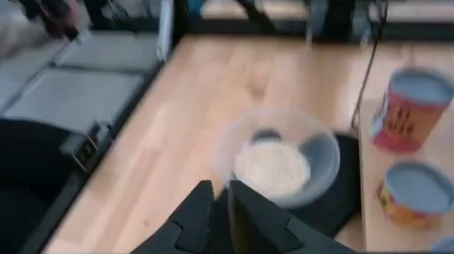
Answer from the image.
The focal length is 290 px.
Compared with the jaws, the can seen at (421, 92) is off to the right.
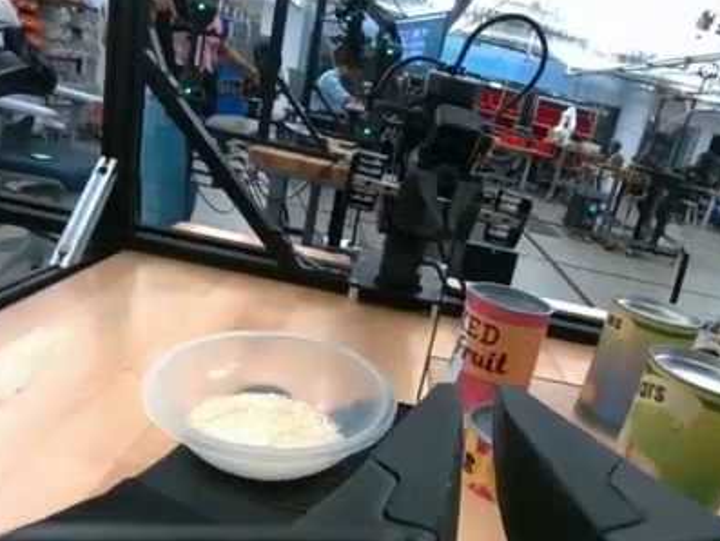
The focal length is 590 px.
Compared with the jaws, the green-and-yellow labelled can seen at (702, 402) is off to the right.
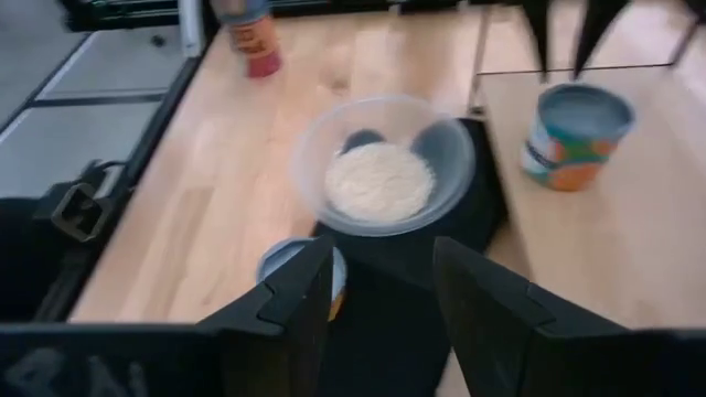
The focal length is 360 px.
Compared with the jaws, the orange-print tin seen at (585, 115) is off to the right.
